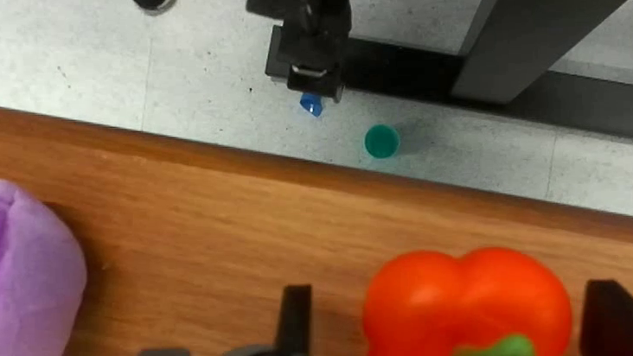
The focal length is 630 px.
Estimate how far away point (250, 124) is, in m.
0.939
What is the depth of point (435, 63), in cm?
87.3
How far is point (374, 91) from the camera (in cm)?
88.8
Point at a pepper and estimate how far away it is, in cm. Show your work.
Pixel: (467, 316)
Endpoints: (368, 346), (565, 351)
Span in pixels = sqrt((565 - 368)**2 + (351 - 346)**2) = 197 px
Actual span ~ 4.8 cm
Distance from the camera = focal length * actual span / span in pixels = 630 * 4.8 / 197 = 15.4 cm
